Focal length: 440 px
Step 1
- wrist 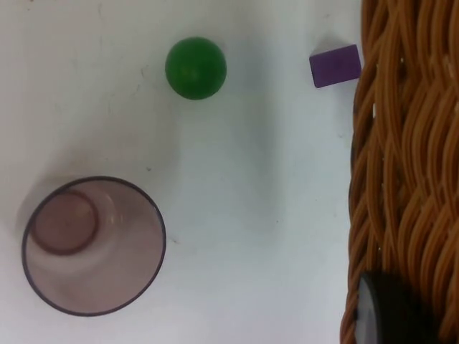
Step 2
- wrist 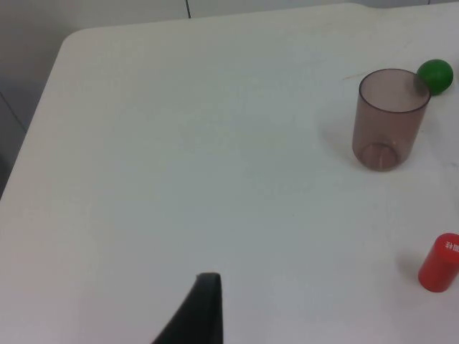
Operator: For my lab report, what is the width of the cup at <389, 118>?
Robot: 2.6 inches
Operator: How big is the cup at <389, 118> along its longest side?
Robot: 4.4 inches
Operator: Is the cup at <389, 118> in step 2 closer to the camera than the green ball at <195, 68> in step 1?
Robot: no
